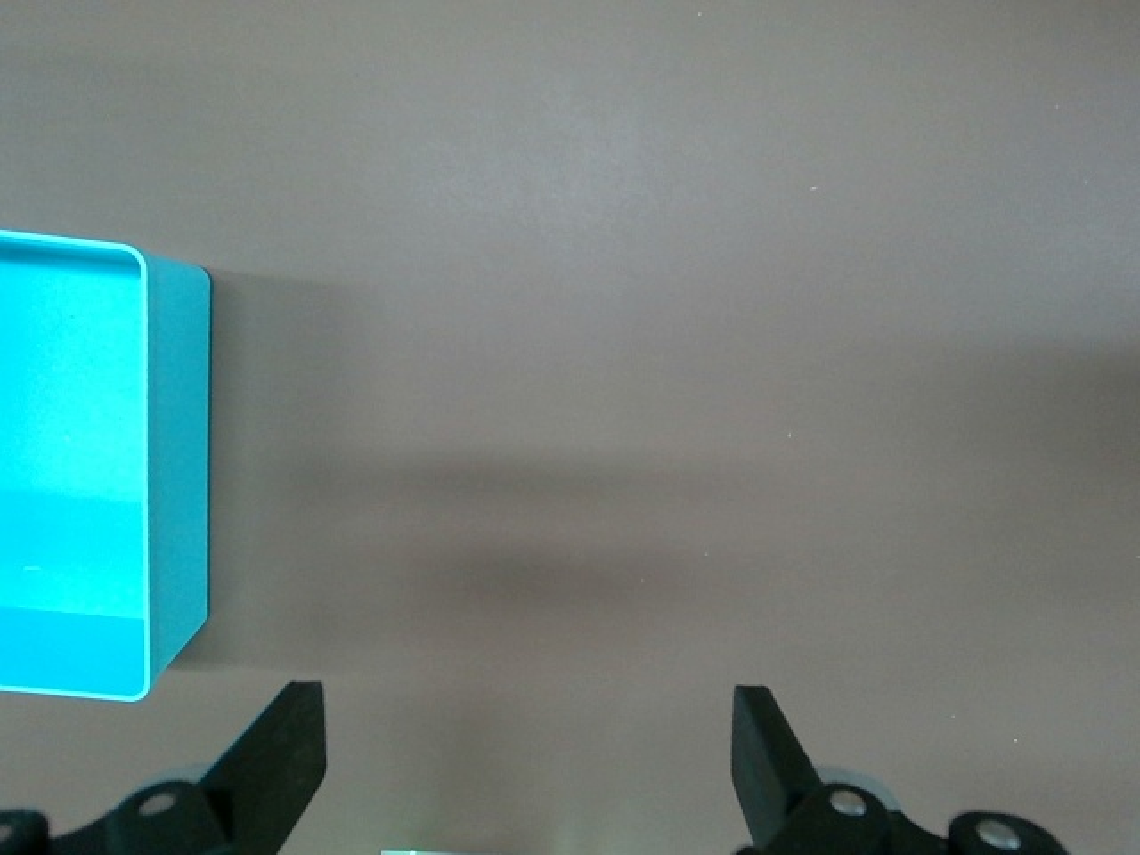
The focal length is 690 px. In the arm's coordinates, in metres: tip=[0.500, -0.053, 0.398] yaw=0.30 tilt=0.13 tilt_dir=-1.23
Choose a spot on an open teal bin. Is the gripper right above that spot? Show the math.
Open teal bin: at (179, 462)
Going straight down, the gripper lands at: (559, 404)
Gap right in the image ≈ -0.279 m
Gap up in the image ≈ -0.027 m
Image right, in the arm's axes = (cos(yaw), sin(yaw)) = (cos(0.30), sin(0.30)) = (0.955, 0.296)
Image up, in the arm's axes = (-sin(yaw), cos(yaw)) = (-0.296, 0.955)
Move = gap right * image right + gap up * image up = -0.279 * (0.955, 0.296) + (-0.027) * (-0.296, 0.955) = (-0.258, -0.108) m
Target = tip + move = (0.500, -0.053) + (-0.258, -0.108) = (0.242, -0.161) m
Distance to move = sqrt((-0.258)^2 + (-0.108)^2) = 0.280 m
Lined up (within 0.02 m)? 0.280 >= 0.02, so no
